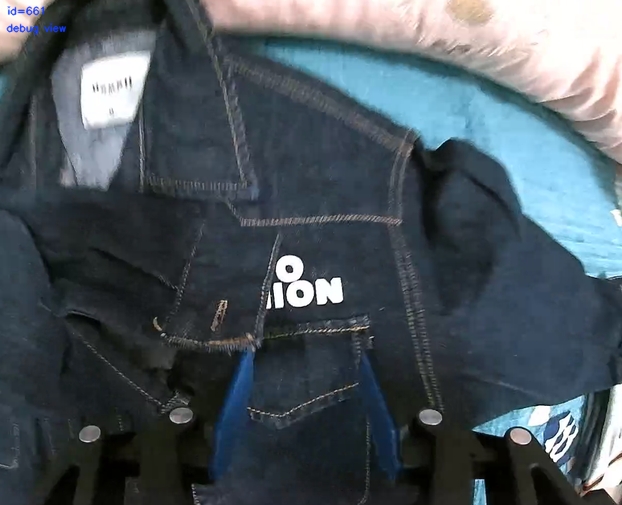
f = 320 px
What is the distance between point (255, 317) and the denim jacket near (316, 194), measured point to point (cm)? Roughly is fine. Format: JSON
{"result_cm": 8}
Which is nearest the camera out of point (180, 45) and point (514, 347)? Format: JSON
{"result": "point (180, 45)"}
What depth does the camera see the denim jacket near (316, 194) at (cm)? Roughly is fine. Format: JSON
{"result_cm": 19}
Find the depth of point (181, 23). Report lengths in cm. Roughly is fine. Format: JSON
{"result_cm": 14}
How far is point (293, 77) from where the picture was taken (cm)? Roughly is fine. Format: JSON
{"result_cm": 18}
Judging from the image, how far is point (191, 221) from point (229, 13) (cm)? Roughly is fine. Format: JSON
{"result_cm": 14}
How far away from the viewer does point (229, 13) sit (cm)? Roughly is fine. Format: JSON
{"result_cm": 15}
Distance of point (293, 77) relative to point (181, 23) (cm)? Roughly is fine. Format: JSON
{"result_cm": 8}
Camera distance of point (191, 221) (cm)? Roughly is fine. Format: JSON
{"result_cm": 17}
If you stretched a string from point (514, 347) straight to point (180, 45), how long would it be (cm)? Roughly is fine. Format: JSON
{"result_cm": 31}
